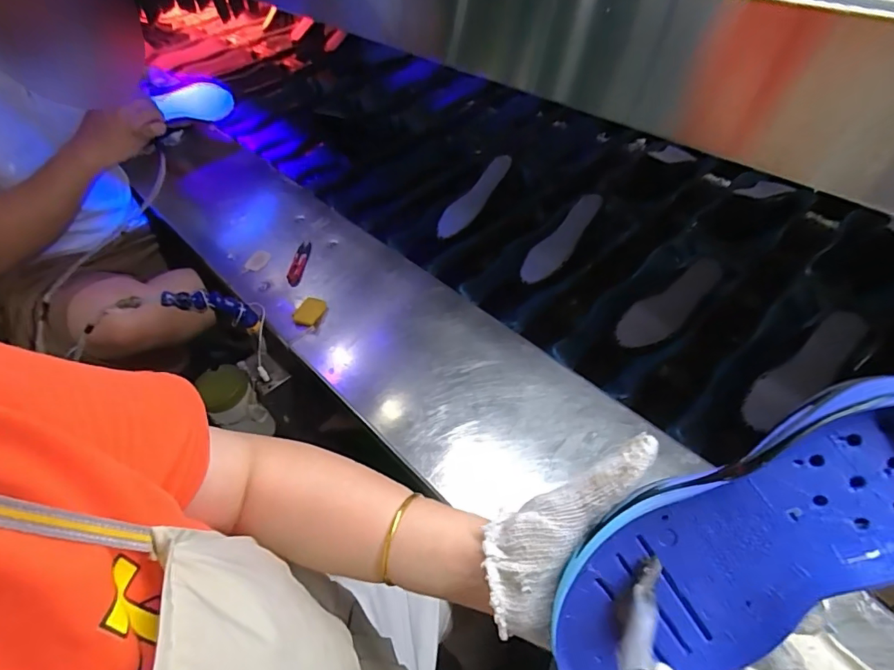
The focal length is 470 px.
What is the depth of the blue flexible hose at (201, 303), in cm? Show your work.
Endpoints: (162, 292), (259, 321)
Real size ≈ 14.0 cm
Size in pixels = √((259 - 162)² + (321 - 292)²) = 101 px
Depth = focal length × real size / size in pixels = 470 × 14.0 / 101 = 65.1 cm
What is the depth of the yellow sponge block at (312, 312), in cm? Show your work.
Endpoints: (293, 312), (326, 312)
Real size ≈ 4.9 cm
Size in pixels = 326 - 293 = 33 px
Depth = focal length × real size / size in pixels = 470 × 4.9 / 33 = 69.8 cm
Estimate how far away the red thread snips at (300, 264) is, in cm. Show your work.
Endpoints: (307, 241), (291, 286)
Real size ≈ 8.1 cm
Size in pixels = √((307 - 291)² + (286 - 241)²) = 48 px
Depth = focal length × real size / size in pixels = 470 × 8.1 / 48 = 79.3 cm
